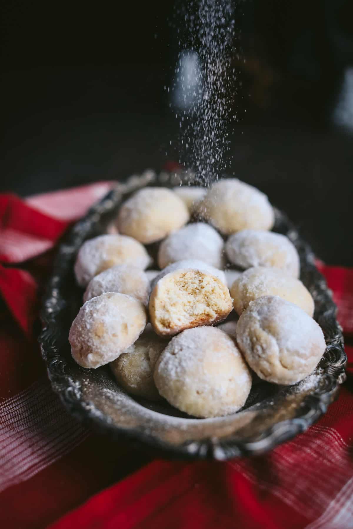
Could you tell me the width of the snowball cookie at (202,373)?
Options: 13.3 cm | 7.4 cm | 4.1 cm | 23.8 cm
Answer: 4.1 cm
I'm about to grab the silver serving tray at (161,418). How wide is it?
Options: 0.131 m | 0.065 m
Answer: 0.131 m
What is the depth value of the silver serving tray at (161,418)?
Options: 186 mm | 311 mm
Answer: 311 mm
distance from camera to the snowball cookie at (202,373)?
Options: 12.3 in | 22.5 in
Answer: 12.3 in
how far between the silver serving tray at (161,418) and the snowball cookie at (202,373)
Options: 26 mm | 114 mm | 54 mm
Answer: 26 mm
